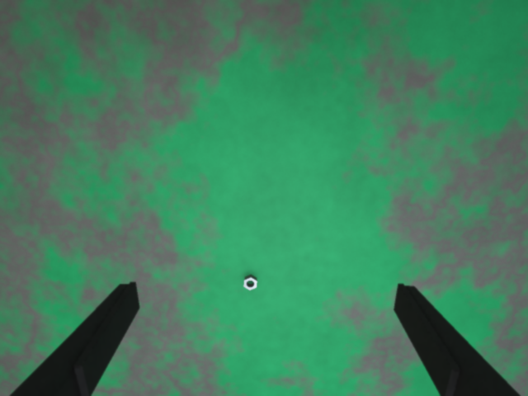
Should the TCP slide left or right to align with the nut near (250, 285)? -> Relative to my fingers, the nut near (250, 285) is on my left.
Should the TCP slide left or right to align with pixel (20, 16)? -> Relative to my fingers, pixel (20, 16) is on my left.
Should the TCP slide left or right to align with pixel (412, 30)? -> Relative to my fingers, pixel (412, 30) is on my right.
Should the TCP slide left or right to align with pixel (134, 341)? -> Relative to my fingers, pixel (134, 341) is on my left.
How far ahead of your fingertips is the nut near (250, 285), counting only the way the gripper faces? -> Depth-wise, along the approach, the nut near (250, 285) lies in front of the fingers by 4.5 inches.
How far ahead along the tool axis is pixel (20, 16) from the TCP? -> Measured along the approach axis, the fingertips are short of pixel (20, 16) by 4.7 inches.
